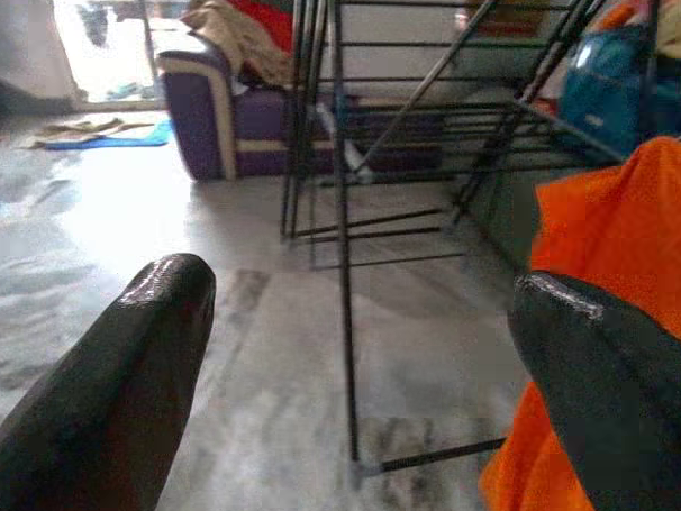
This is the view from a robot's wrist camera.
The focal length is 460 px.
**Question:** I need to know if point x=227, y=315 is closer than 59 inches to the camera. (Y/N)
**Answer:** Y.

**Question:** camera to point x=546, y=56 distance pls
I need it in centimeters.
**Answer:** Looks like 109.3 centimeters.

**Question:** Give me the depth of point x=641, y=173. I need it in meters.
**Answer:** Estimated at 0.334 meters.

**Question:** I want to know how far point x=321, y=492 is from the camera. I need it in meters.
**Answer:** Close to 0.814 meters.

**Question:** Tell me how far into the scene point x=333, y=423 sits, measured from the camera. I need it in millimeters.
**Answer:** Depth: 925 millimeters.

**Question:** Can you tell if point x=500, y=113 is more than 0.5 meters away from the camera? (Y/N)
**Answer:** Y.

